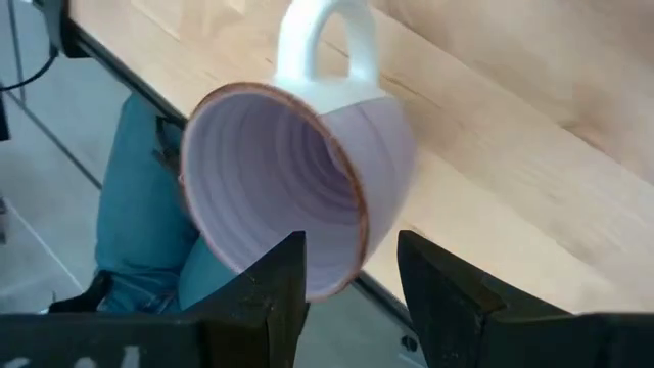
(1) Camera distance of the surface at <56, 90>? Round it.
Solution: Around 82 inches.
(2) Find which of the white handle and the surface at <170, 204> lies farther from the camera. (Use "N/A" if it's out of view.)
Solution: The surface at <170, 204>, it's more distant.
